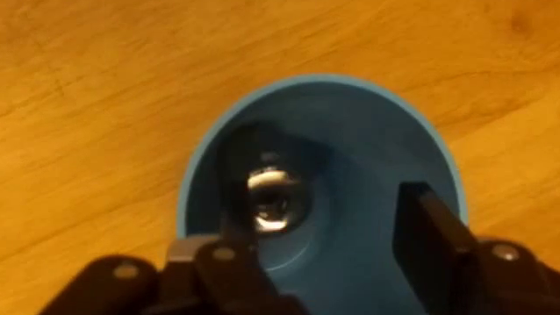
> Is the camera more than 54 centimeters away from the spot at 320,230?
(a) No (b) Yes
(a) No
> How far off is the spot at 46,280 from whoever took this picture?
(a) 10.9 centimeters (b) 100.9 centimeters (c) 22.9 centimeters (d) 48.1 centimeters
(c) 22.9 centimeters
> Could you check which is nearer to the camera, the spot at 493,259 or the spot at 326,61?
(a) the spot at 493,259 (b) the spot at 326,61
(a) the spot at 493,259
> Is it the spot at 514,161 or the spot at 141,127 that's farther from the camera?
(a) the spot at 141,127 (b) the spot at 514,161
(b) the spot at 514,161
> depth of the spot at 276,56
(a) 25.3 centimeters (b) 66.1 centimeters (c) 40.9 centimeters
(a) 25.3 centimeters
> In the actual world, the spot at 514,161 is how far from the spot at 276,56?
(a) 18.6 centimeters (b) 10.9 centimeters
(b) 10.9 centimeters
